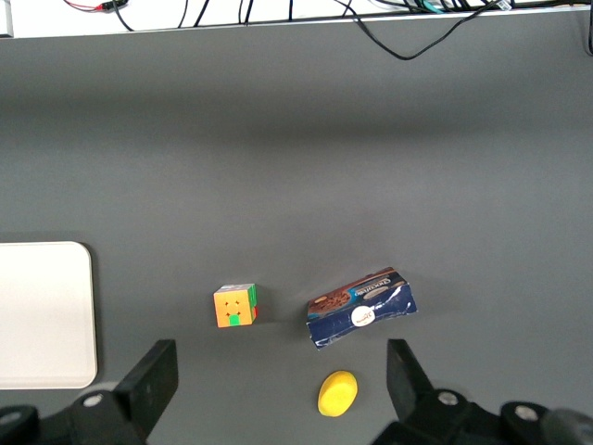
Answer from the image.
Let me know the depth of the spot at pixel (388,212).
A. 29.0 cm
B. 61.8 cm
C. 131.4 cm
B
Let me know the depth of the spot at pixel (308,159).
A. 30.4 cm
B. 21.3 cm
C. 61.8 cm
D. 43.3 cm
C
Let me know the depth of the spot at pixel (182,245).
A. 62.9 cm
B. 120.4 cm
A
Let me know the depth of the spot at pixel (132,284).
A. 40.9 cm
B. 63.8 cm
B
